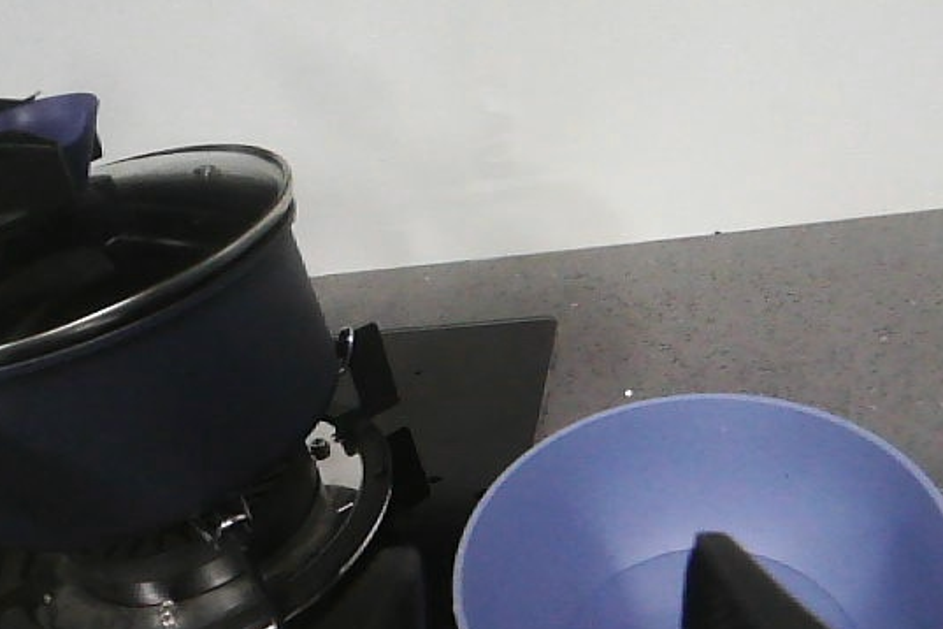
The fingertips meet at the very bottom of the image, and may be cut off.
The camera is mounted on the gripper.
How far forward until the jaws are level with the pot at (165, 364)?
1. 178 mm 2. 370 mm
Answer: 1
gripper has to go left to reach the pot?
1. Yes 2. No
Answer: 1
How far forward must the end effector still travel before its fingertips come level with the lighter blue bowl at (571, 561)?
1. 180 mm 2. 52 mm 3. 97 mm
Answer: 1
From the jaws, how far left or right is the lighter blue bowl? Measure in millimeters.
Answer: right: 8 mm
